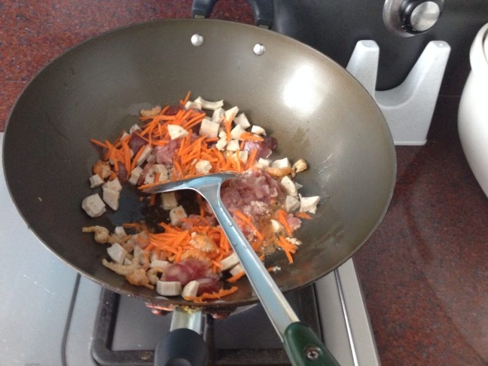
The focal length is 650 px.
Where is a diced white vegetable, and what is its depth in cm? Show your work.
Pixel: (209, 104)
Opposite edges: (194, 100), (222, 106)
Size in pixels = √((222 − 194)² + (106 − 100)²) = 29 px
Physical size ≈ 2.8 cm
Depth = focal length × physical size / size in pixels = 650 × 2.8 / 29 = 62.8 cm
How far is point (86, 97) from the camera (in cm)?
58.8
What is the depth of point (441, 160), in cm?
67.0
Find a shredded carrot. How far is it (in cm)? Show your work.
Pixel: (211, 295)
Opposite edges: (185, 299), (238, 288)
Size in pixels = √((238 − 185)² + (299 − 288)²) = 54 px
Physical size ≈ 4.1 cm
Depth = focal length × physical size / size in pixels = 650 × 4.1 / 54 = 49.4 cm
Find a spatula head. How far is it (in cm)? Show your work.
Pixel: (193, 182)
Opposite edges: (142, 191), (237, 175)
Size in pixels = √((237 − 142)² + (191 − 175)²) = 96 px
Physical size ≈ 8.5 cm
Depth = focal length × physical size / size in pixels = 650 × 8.5 / 96 = 57.6 cm
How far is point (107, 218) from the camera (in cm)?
56.8
